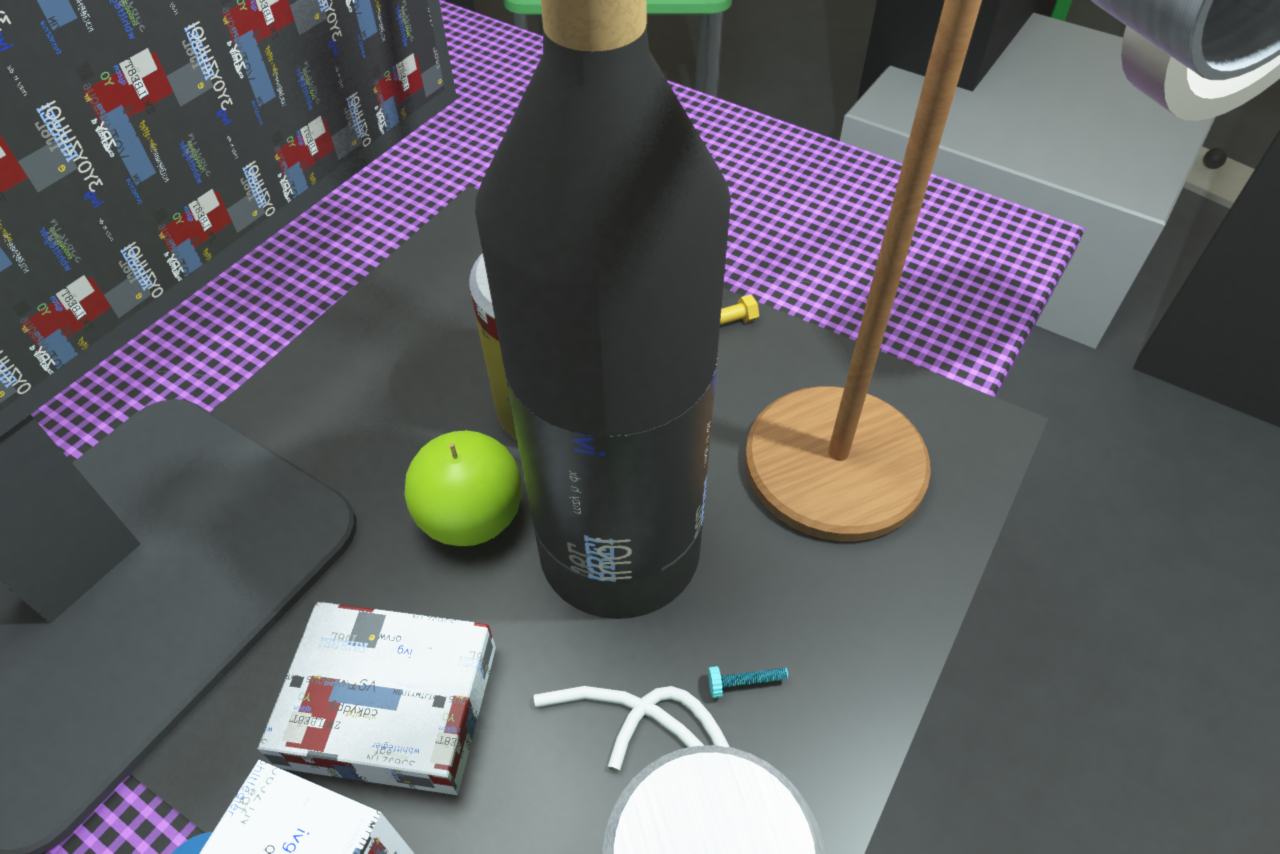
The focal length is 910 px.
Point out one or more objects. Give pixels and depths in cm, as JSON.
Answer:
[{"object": "bottle", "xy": [607, 308], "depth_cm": 29.6}]

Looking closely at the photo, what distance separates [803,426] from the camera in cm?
53.1

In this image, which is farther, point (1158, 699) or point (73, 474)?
point (1158, 699)

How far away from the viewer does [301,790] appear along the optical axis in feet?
0.802

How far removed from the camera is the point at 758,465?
51.4 cm

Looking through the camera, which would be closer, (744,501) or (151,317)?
(151,317)

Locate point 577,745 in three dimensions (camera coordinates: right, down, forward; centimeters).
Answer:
(-3.0, 15.0, 43.2)

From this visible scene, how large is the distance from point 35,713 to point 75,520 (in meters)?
0.092

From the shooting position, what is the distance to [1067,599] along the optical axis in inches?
57.38

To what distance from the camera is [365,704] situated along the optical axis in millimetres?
416

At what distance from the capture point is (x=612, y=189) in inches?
10.88

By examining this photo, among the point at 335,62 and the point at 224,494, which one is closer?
the point at 335,62

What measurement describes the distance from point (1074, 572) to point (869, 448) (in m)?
1.147

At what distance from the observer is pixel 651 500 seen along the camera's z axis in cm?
39.0

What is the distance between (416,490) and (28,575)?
185 mm

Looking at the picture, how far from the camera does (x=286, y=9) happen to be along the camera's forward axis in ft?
1.352

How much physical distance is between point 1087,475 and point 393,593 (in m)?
1.448

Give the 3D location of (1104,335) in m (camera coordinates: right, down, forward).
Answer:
(0.919, -0.181, 1.811)
